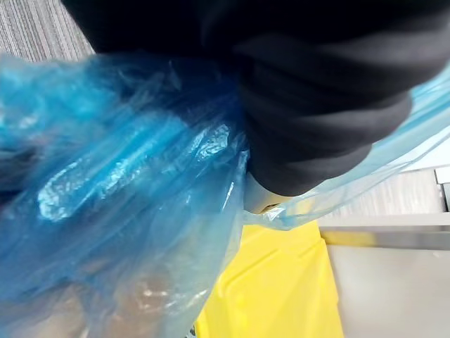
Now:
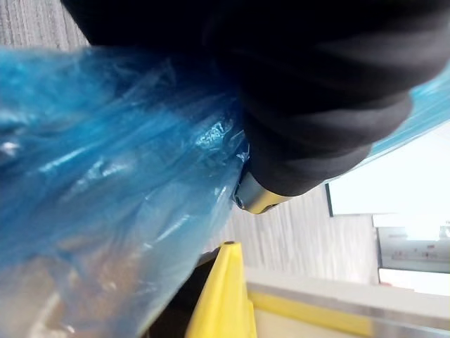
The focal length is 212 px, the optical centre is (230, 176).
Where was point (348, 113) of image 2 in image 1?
on the gripper
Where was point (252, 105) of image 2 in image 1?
on the gripper
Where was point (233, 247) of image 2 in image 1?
hidden
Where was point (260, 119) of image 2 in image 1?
on the gripper
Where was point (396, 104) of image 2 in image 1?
on the gripper
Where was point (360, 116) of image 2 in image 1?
on the gripper
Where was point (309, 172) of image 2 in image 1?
on the gripper
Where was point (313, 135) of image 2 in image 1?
on the gripper
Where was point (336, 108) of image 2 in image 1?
on the gripper
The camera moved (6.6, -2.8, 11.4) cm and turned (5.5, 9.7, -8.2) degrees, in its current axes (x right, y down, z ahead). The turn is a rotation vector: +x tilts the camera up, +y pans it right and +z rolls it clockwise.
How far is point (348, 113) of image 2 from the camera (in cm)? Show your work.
In image 1: it moves with the camera, so can't triangulate
Depth ≈ 6.2 cm
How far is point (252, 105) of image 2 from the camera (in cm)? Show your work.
In image 1: it moves with the camera, so can't triangulate
Depth ≈ 7.6 cm
